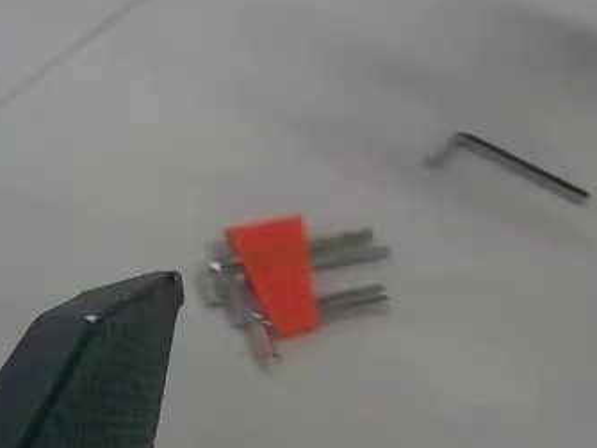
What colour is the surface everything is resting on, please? White or light grey
How far away does the surface at 323,268 sit from the point where this was shot? A rough figure will do. Don't use digits. Twenty-six centimetres.
whats closer to the camera the holder at 273,277 or the surface at 34,107 The holder at 273,277.
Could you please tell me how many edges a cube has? 12 edges
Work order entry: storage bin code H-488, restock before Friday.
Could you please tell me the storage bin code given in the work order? H-488
Is the surface at 20,74 nearer than 80 centimetres to the camera or not? Reply YES or NO. YES.
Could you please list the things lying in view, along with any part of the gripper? Hex keys, a holder and a gripper finger
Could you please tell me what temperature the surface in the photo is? I'm sorry, but I can't tell the surface's temperature from a photo.
